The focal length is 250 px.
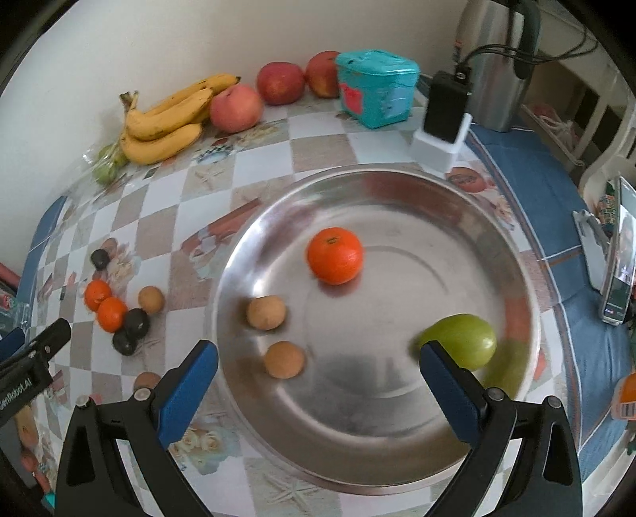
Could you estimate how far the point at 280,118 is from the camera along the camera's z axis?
0.284 meters

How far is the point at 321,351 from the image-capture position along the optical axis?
0.165 meters

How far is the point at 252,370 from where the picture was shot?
6.04 inches

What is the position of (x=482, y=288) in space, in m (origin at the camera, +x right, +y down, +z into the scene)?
(0.133, 0.012, 0.163)

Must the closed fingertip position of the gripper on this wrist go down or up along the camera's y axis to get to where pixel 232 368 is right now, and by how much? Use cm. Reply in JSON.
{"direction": "down", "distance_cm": 2.5}

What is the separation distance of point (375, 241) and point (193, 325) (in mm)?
167

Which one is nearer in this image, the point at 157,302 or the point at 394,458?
the point at 394,458

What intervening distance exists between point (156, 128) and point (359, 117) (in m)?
0.282

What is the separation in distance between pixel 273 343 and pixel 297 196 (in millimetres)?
112

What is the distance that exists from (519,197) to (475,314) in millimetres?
164

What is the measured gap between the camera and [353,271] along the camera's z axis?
0.163 meters

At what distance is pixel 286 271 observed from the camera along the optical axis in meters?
0.190

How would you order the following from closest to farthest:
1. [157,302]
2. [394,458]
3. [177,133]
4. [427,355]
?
[427,355] < [394,458] < [157,302] < [177,133]

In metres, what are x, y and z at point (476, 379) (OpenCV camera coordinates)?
(0.058, 0.039, 0.069)

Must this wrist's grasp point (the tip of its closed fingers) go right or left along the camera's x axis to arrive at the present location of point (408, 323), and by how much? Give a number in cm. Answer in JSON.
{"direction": "right", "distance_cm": 6.5}

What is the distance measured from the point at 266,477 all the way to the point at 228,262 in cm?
16.3

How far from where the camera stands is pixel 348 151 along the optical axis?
9.40 inches

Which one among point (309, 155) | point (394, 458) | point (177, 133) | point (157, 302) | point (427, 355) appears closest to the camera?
point (427, 355)

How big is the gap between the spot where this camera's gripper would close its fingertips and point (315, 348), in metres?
0.041

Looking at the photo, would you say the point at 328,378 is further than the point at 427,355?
Yes

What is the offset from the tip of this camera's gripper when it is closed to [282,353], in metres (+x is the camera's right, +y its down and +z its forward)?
(-0.023, 0.014, 0.018)

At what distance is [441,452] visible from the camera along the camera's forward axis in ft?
0.358

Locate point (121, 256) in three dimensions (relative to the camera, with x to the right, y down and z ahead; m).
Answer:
(-0.236, -0.021, 0.226)

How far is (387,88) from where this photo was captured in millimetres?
200

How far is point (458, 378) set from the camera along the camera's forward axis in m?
0.073

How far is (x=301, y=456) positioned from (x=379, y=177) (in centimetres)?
21.0

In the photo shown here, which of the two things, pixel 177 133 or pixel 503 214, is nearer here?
pixel 503 214
